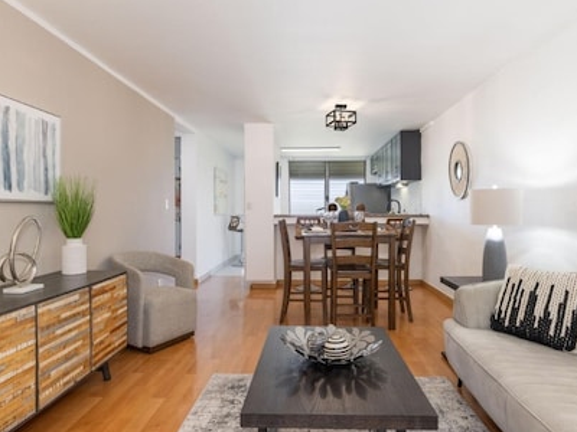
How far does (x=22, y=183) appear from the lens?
2.41 metres

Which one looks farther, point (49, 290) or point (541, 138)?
point (541, 138)

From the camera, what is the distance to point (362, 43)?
9.36ft

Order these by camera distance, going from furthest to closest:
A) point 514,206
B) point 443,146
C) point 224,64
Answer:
point 443,146 → point 224,64 → point 514,206

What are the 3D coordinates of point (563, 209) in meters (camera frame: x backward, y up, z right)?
(-2.56, 0.04, 1.87)

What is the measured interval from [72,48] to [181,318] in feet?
7.42

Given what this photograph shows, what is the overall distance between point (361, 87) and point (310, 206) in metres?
5.54

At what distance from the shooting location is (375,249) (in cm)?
359

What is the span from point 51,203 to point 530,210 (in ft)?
11.6

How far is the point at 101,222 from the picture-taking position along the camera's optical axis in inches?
131

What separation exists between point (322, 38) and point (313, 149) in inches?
201

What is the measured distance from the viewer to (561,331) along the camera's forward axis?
191cm

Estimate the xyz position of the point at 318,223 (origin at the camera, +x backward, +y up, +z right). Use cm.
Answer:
(-492, -10, 39)

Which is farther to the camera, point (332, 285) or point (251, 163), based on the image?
point (251, 163)

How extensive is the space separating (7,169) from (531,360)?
2988mm

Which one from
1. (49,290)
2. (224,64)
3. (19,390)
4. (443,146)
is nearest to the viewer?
(19,390)

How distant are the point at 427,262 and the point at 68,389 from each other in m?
4.58

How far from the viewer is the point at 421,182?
5916 mm

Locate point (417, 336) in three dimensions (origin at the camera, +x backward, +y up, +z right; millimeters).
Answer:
(-3366, -1072, 1154)

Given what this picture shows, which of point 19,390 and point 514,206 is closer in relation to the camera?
point 19,390

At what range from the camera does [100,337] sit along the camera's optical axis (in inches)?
95.7

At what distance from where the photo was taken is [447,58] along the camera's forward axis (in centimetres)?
315

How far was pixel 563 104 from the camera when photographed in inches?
101
